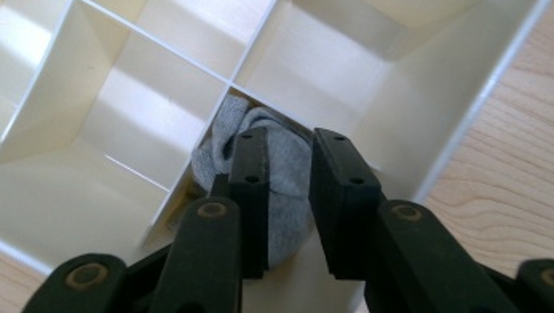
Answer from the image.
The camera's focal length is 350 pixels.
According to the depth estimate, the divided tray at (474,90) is 87 mm from the camera.
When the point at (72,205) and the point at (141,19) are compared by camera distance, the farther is the point at (141,19).
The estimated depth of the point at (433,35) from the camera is 133 mm.
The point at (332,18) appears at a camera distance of 154 mm.
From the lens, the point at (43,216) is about 104 mm away.
